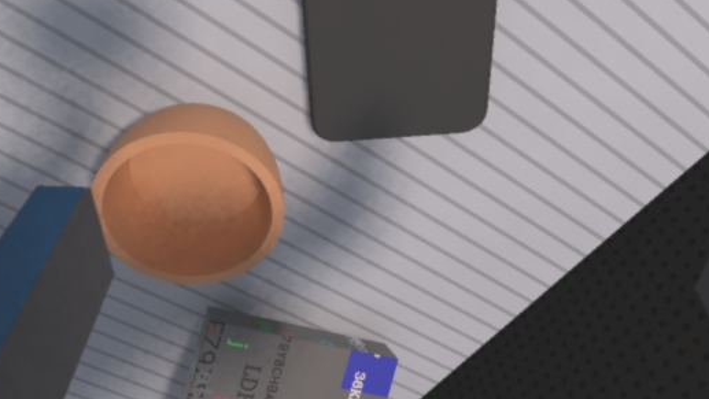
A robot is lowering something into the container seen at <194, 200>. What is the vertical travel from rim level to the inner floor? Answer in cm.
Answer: 3.0
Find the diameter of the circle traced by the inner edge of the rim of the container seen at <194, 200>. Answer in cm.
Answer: 6.6
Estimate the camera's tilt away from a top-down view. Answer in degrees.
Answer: 37
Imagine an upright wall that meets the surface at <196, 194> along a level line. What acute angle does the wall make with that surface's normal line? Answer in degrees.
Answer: 0
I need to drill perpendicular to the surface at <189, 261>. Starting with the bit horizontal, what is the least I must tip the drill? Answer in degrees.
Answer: 4
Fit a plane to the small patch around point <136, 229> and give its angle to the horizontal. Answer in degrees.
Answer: 83
